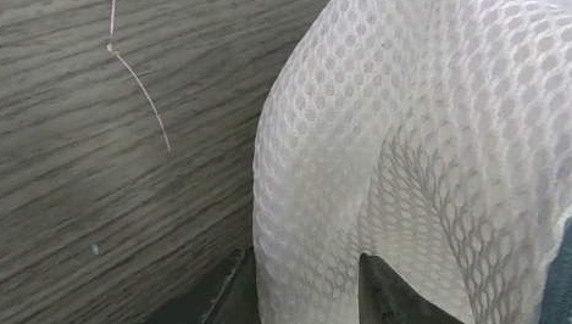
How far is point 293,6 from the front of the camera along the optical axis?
0.17 meters

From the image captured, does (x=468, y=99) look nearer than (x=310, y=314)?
Yes

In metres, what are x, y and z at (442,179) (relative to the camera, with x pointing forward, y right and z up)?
(0.104, 0.031, -0.004)

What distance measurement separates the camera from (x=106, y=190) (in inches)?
4.98

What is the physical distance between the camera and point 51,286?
0.382 feet

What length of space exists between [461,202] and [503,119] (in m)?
0.02

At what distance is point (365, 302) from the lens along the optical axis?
116 millimetres

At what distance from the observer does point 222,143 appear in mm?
150

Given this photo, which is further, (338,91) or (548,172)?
(338,91)

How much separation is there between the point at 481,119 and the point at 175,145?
3.05 inches

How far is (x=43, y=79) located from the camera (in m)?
0.12

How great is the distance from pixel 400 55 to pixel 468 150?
0.03 m

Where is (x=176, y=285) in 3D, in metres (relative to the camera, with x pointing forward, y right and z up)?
(0.137, -0.028, -0.032)

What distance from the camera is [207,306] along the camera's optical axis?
0.324 ft

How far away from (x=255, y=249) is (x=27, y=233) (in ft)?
0.19

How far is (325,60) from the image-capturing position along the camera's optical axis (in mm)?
132

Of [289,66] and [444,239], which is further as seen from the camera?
[289,66]

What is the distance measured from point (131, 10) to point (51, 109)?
0.03 m

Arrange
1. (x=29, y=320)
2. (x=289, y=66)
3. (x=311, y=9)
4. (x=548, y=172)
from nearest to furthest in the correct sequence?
(x=548, y=172) → (x=29, y=320) → (x=289, y=66) → (x=311, y=9)

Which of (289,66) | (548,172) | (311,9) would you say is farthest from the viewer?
(311,9)

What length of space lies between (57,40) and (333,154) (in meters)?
0.07

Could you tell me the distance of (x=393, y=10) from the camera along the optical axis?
0.409 feet

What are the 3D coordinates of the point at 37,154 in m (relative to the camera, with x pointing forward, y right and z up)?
(0.117, -0.054, 0.002)
